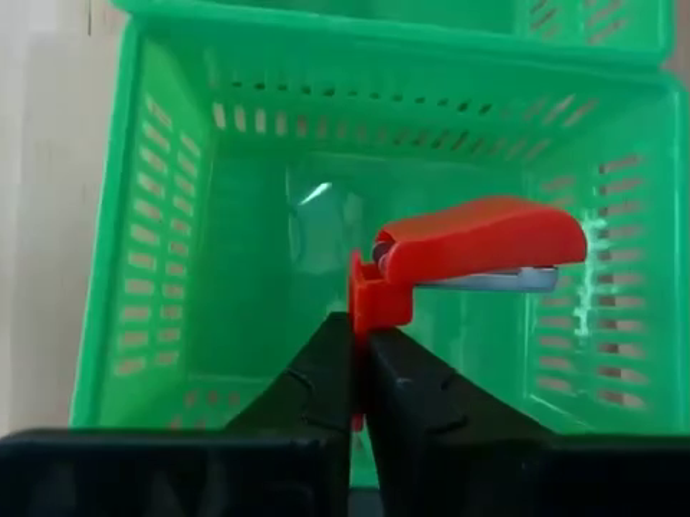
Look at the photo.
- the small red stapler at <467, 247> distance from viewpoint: 9.1 cm.
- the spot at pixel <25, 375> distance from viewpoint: 15.1 cm.
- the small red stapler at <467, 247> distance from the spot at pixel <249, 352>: 9.5 cm.
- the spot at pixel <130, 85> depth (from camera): 11.1 cm.
